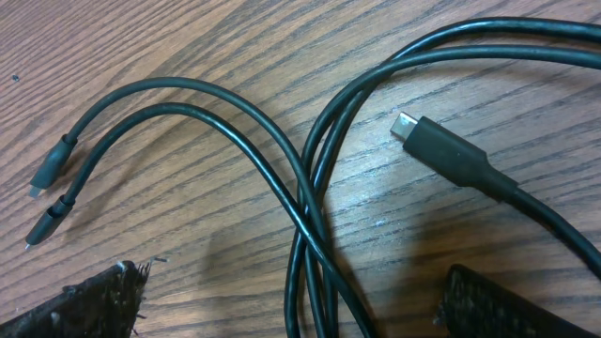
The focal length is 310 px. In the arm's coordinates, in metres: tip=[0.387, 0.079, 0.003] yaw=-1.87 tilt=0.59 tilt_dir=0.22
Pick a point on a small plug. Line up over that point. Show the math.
Small plug: at (49, 170)
Going straight down, the gripper lands at: (309, 269)
Gap right in the image ~ -0.134 m
Gap up in the image ~ 0.037 m
Image right, in the arm's axes = (cos(yaw), sin(yaw)) = (cos(-1.87), sin(-1.87)) = (-0.295, -0.956)
Image up, in the arm's axes = (-sin(yaw), cos(yaw)) = (0.956, -0.295)
Move = gap right * image right + gap up * image up = -0.134 * (-0.295, -0.956) + 0.037 * (0.956, -0.295) = (0.075, 0.117) m
Goal = tip + move = (0.387, 0.079) + (0.075, 0.117) = (0.462, 0.196) m
Length of the move = sqrt(0.075**2 + 0.117**2) = 0.139 m
Lined up before moving (within 0.02 m)? 0.139 >= 0.02, so no
